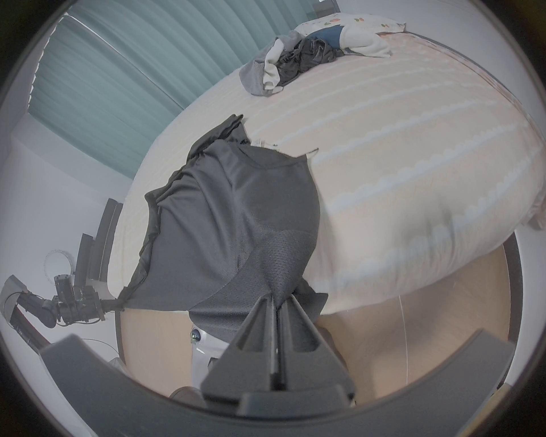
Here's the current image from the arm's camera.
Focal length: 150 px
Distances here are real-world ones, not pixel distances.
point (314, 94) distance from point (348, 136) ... 16.8 centimeters
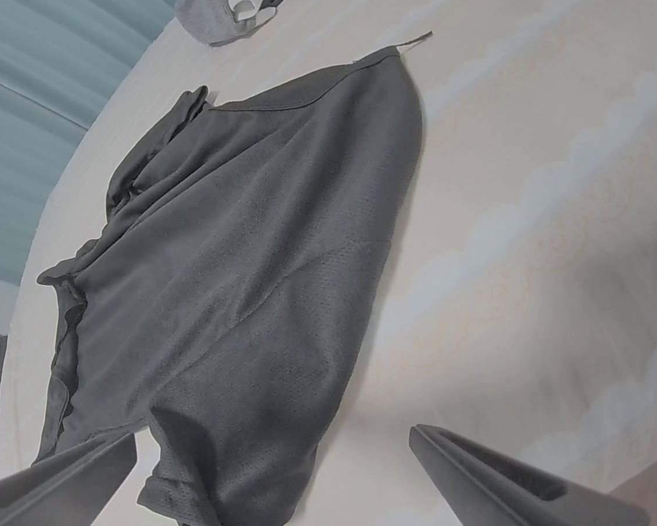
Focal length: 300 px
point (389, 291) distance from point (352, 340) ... 2.6 centimeters
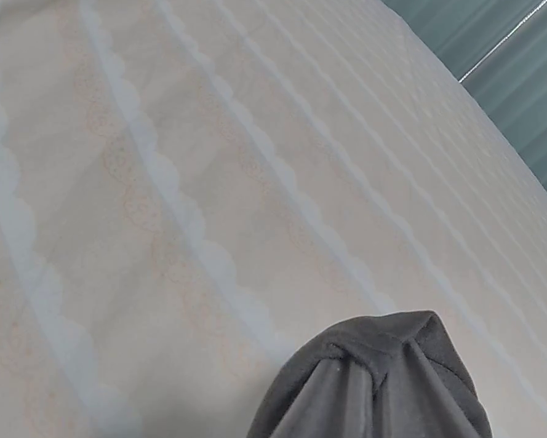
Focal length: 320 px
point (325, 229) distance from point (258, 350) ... 9.5 centimeters
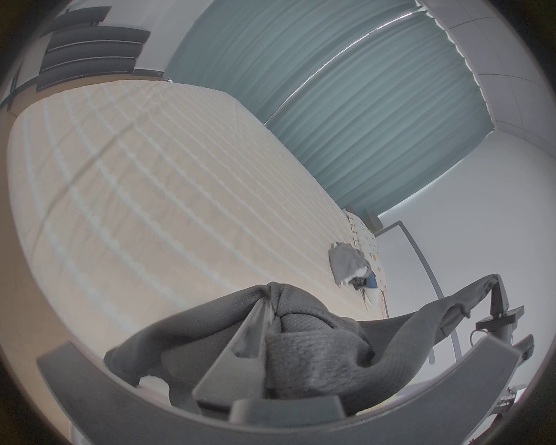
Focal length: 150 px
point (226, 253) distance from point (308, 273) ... 30.0 centimeters
